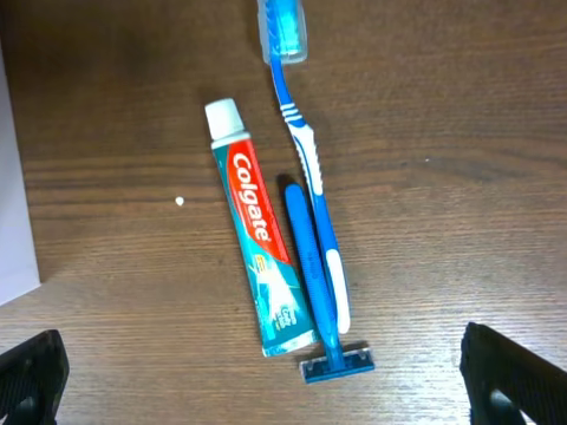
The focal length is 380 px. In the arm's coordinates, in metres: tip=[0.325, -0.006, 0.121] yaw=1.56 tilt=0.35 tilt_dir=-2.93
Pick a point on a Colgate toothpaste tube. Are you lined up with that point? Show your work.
Colgate toothpaste tube: pixel (255, 242)
Where the gripper would land: (266, 258)
Offset right in the picture: about -0.006 m
Offset up in the picture: about 0.009 m
Picture right, in the arm's axes = (cos(yaw), sin(yaw)) = (cos(1.56), sin(1.56)) = (0.011, 1.000)
Picture up, in the arm's axes = (-sin(yaw), cos(yaw)) = (-1.000, 0.011)
Move = offset right * picture right + offset up * picture up = -0.006 * (0.011, 1.000) + 0.009 * (-1.000, 0.011) = (-0.009, -0.006) m
Target = tip + move = (0.325, -0.006) + (-0.009, -0.006) = (0.316, -0.012) m
Length of the move = sqrt((-0.009)^2 + (-0.006)^2) = 0.011 m
Lined up (within 0.02 m)? 0.011 < 0.02, so yes
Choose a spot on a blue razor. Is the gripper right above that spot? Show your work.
Blue razor: pixel (314, 295)
Where the gripper would land: (266, 258)
Offset right in the picture: about 0.026 m
Offset up in the picture: about -0.021 m
Picture right, in the arm's axes = (cos(yaw), sin(yaw)) = (cos(1.56), sin(1.56)) = (0.011, 1.000)
Picture up, in the arm's axes = (-sin(yaw), cos(yaw)) = (-1.000, 0.011)
Move = offset right * picture right + offset up * picture up = 0.026 * (0.011, 1.000) + (-0.021) * (-1.000, 0.011) = (0.021, 0.026) m
Target = tip + move = (0.325, -0.006) + (0.021, 0.026) = (0.346, 0.020) m
Length of the move = sqrt(0.021^2 + 0.026^2) = 0.033 m
Lined up (within 0.02 m)? 0.033 >= 0.02, so no
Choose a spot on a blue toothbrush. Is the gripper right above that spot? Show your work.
Blue toothbrush: pixel (306, 154)
Where the gripper would land: (266, 258)
Offset right in the picture: about 0.019 m
Offset up in the picture: about 0.056 m
Picture right, in the arm's axes = (cos(yaw), sin(yaw)) = (cos(1.56), sin(1.56)) = (0.011, 1.000)
Picture up, in the arm's axes = (-sin(yaw), cos(yaw)) = (-1.000, 0.011)
Move = offset right * picture right + offset up * picture up = 0.019 * (0.011, 1.000) + 0.056 * (-1.000, 0.011) = (-0.056, 0.020) m
Target = tip + move = (0.325, -0.006) + (-0.056, 0.020) = (0.269, 0.014) m
Length of the move = sqrt((-0.056)^2 + 0.020^2) = 0.059 m
Lined up (within 0.02 m)? 0.059 >= 0.02, so no
